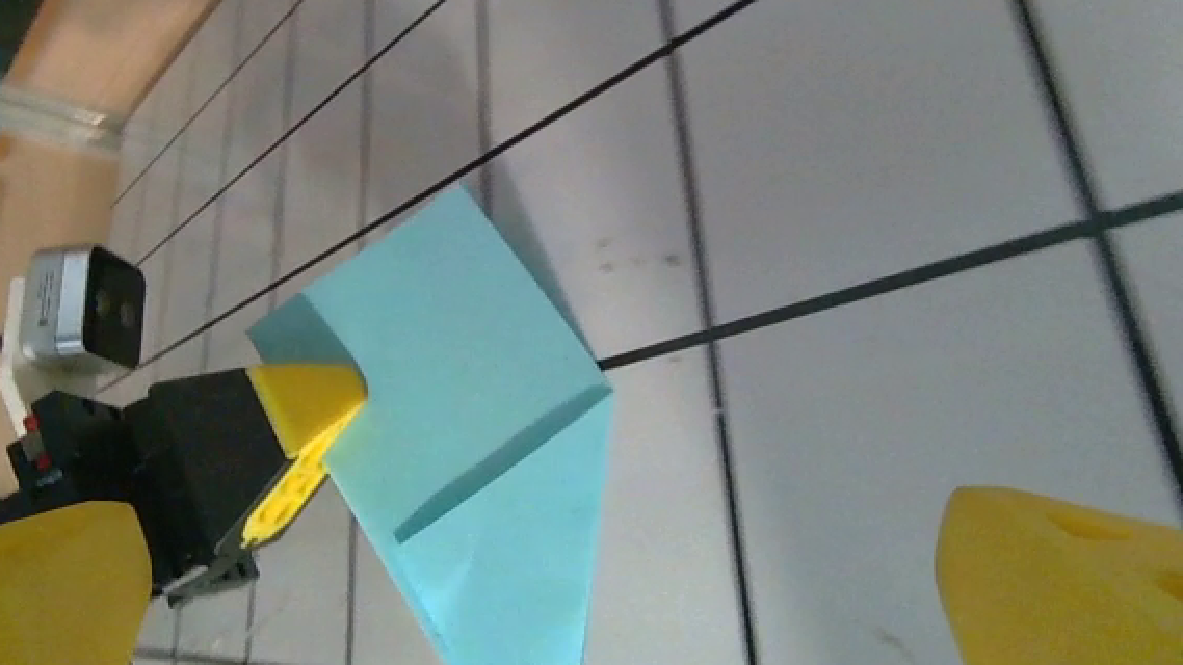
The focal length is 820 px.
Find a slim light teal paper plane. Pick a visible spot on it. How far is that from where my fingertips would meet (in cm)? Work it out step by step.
Where the fingertips would meet: pixel (535, 538), depth ≈ 9.3 cm
Slim light teal paper plane: pixel (468, 466), depth ≈ 27.1 cm
Ahead = object depth − fingertip depth = 27.1 − 9.3 = 17.8 cm
Right of the fingertips ≈ -1.8 cm
Down from the fingertips ≈ 4.2 cm
Distance = √(ahead² + right² + down²) = √(17.8² + (-1.8)² + 4.2²) = 18.4 cm
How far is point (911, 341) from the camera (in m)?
0.194
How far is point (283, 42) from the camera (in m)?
0.560
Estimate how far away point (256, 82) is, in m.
0.583
